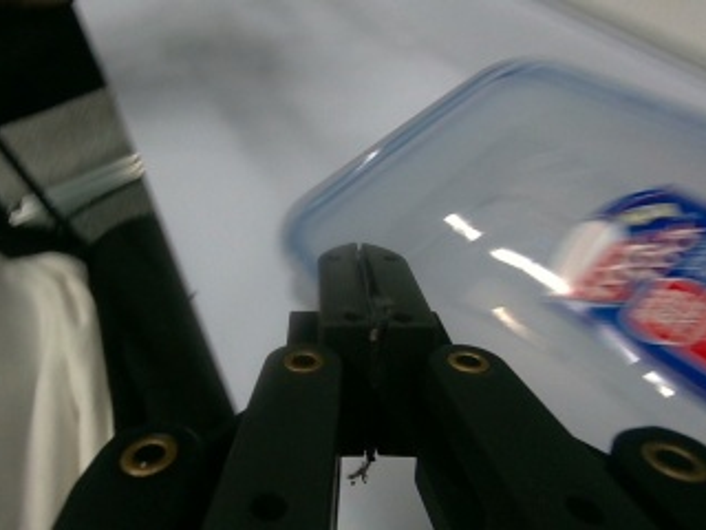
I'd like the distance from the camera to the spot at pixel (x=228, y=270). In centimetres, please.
21.9 centimetres
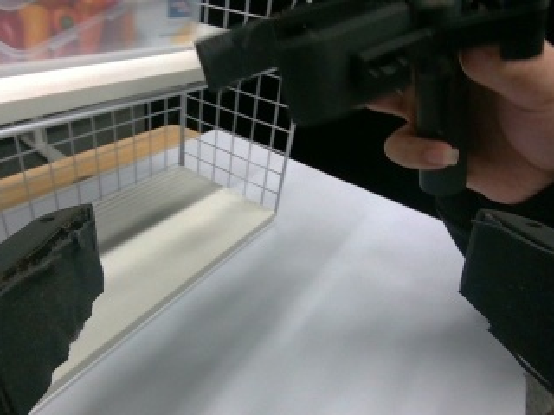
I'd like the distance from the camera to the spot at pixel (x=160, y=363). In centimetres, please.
27.4 centimetres
